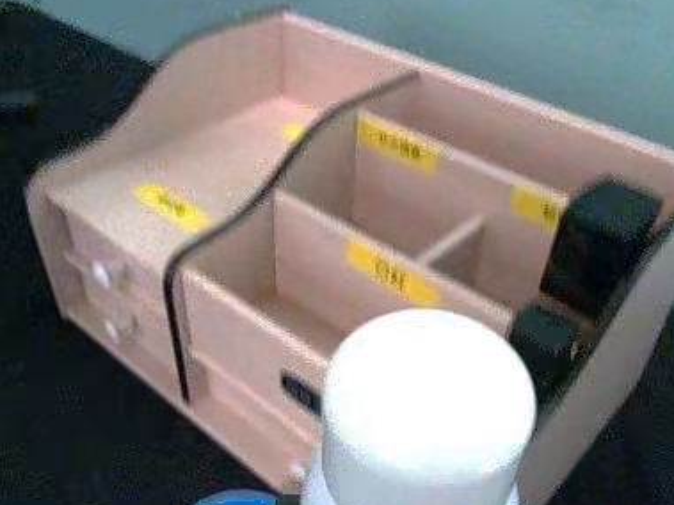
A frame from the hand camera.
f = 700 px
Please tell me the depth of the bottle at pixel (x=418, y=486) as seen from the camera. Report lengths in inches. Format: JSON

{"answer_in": 3.9}

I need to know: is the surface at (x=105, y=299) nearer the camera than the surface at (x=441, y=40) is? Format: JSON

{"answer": true}

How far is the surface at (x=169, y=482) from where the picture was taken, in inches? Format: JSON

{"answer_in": 12.8}

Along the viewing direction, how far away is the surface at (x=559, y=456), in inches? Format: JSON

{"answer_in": 11.3}

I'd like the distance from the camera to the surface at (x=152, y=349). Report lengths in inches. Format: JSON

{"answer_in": 14.8}

